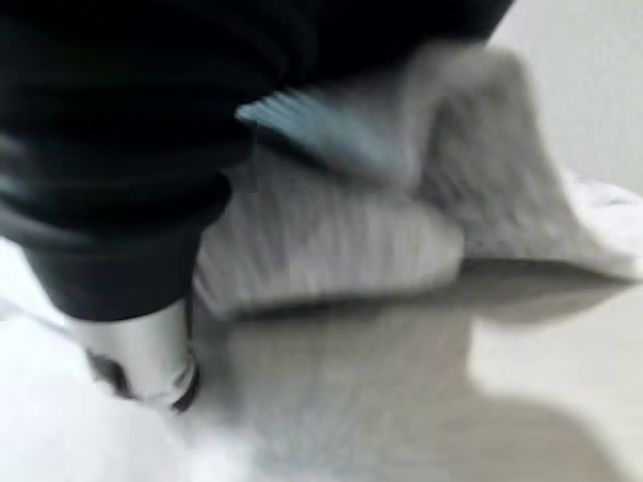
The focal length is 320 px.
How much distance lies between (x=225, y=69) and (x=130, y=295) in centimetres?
5.4

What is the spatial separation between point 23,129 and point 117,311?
0.044m

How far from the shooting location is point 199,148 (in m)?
0.059

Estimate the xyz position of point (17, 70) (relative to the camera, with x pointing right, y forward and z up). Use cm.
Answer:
(-3.8, 4.1, 2.4)

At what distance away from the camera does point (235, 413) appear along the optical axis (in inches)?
5.48

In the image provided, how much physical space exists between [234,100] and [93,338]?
6.9 cm

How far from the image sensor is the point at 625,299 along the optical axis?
0.519ft

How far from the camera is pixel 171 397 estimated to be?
0.375 ft

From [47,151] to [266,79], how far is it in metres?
0.040

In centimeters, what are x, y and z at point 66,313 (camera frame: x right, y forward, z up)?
(-5.8, 7.7, -1.4)

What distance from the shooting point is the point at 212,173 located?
67mm

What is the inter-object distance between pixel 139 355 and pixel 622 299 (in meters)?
0.216

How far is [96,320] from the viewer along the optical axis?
78 millimetres

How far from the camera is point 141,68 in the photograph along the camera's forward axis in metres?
0.046

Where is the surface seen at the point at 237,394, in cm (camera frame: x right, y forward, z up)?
(-3.1, 14.2, -6.2)

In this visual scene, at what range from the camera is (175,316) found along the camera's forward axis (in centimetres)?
8.9

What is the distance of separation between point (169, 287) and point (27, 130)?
4.3 centimetres

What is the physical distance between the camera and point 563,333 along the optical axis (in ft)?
0.500
